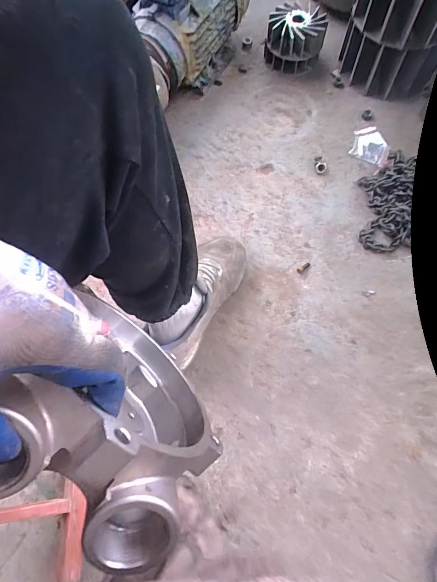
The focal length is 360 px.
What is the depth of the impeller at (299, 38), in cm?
89.6
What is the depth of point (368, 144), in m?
0.842
